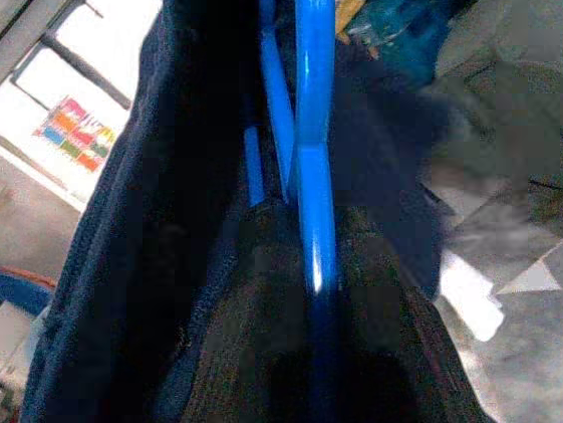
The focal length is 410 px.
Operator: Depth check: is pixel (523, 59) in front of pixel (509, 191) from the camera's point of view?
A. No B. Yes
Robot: B. Yes
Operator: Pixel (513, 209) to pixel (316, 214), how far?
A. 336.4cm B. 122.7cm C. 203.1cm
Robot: B. 122.7cm
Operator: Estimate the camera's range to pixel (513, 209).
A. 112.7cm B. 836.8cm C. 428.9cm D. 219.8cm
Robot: A. 112.7cm
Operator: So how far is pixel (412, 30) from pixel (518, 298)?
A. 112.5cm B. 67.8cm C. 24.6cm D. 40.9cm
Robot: B. 67.8cm
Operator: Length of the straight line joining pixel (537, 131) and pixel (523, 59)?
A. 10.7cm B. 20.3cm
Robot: B. 20.3cm
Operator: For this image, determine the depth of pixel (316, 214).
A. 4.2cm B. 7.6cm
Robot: B. 7.6cm
